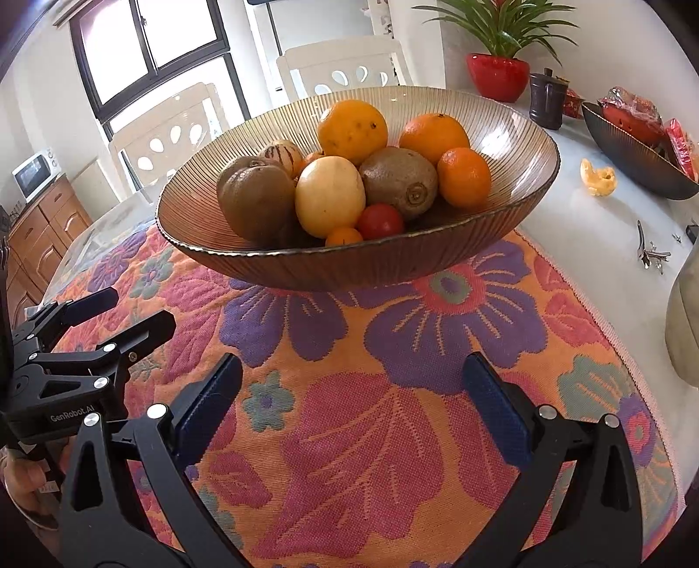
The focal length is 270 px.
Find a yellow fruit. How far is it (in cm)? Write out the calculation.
Location: (330, 195)
Edges: (295, 207), (362, 183)
Span in pixels = sqrt((362 - 295)^2 + (207 - 183)^2) = 71 px
Actual span ≈ 4.4 cm
Depth = focal length * actual span / span in pixels = 270 * 4.4 / 71 = 16.7 cm
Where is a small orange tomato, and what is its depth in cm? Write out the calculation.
Location: (343, 236)
Edges: (325, 239), (360, 233)
Span in pixels = sqrt((360 - 325)^2 + (239 - 233)^2) = 36 px
Actual span ≈ 2.0 cm
Depth = focal length * actual span / span in pixels = 270 * 2.0 / 36 = 15.0 cm
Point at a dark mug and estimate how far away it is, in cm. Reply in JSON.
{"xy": [548, 102], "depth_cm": 28.3}
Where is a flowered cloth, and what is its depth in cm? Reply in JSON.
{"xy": [349, 419], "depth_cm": 10.8}
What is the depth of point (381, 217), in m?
0.15
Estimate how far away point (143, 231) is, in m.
0.26
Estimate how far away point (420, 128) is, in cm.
17.5
